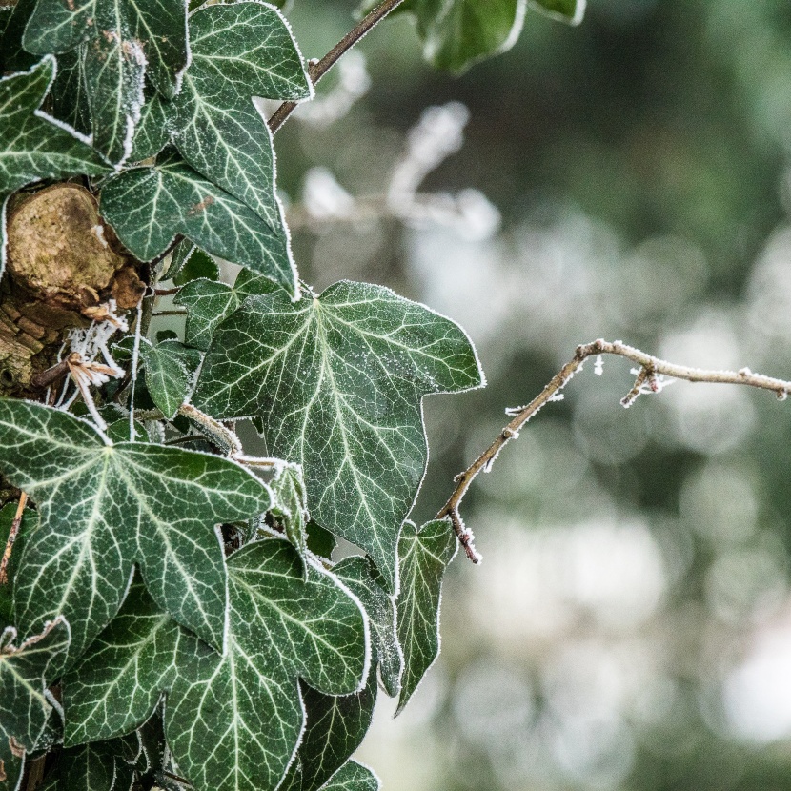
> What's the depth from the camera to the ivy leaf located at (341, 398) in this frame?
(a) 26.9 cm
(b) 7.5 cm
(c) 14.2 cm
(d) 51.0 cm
a
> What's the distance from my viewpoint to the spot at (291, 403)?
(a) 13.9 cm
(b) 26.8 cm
b
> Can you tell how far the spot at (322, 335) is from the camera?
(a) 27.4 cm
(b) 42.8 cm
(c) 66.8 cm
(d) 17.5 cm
a
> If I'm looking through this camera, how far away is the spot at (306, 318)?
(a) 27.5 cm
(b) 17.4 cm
a
